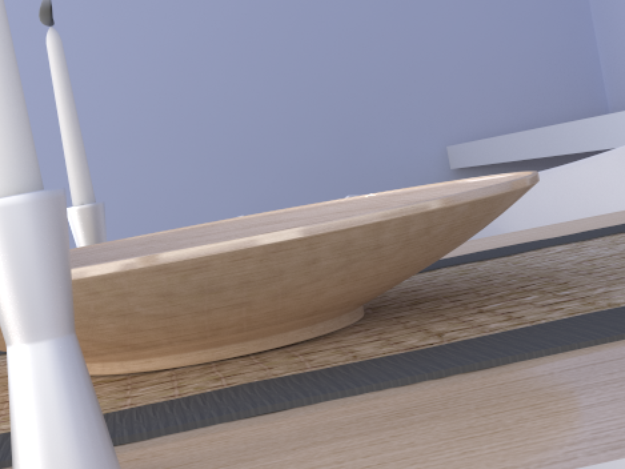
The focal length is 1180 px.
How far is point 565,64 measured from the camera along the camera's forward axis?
3.21 meters

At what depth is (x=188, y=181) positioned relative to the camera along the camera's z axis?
10.1 ft

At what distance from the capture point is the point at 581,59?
3.22 m

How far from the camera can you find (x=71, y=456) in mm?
458

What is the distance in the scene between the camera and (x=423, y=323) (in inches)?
30.7

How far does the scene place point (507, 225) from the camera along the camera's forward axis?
172 centimetres

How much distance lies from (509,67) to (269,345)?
2.54 metres

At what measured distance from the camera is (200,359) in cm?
76

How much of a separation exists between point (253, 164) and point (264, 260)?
8.08 ft

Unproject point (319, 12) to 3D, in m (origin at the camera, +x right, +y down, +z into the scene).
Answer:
(0.02, -0.59, 3.11)

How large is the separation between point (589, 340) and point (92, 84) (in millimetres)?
2558

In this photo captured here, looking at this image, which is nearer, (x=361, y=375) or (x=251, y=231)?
(x=361, y=375)

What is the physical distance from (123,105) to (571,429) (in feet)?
8.82

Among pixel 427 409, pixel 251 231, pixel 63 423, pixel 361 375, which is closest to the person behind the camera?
pixel 63 423

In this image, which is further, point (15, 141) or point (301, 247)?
point (301, 247)

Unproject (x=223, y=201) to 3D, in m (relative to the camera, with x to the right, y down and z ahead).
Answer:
(-0.23, -0.09, 3.08)

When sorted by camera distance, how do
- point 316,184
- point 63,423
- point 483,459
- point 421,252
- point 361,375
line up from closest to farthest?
point 483,459 → point 63,423 → point 361,375 → point 421,252 → point 316,184

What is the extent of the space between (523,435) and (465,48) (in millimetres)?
2802

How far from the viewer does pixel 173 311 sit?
672 millimetres

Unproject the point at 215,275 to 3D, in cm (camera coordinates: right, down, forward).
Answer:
(-5, 2, 64)

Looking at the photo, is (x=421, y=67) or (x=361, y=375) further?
(x=421, y=67)

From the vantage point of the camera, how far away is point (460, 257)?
3.86ft

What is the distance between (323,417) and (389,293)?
444 mm
